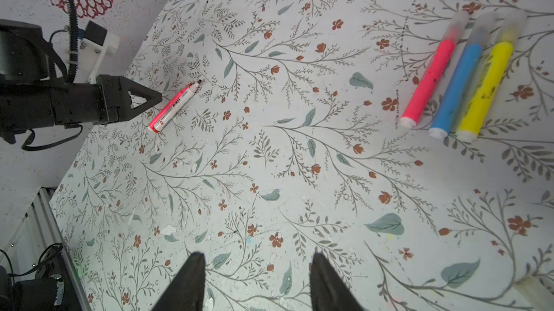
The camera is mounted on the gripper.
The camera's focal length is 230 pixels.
1. The gripper must shift which way to line up with the pink pen seen at 428,79, left or right?
Right.
2. how far ahead of the gripper tips is the pink pen seen at 428,79 along its axis
[m]
About 0.176 m.
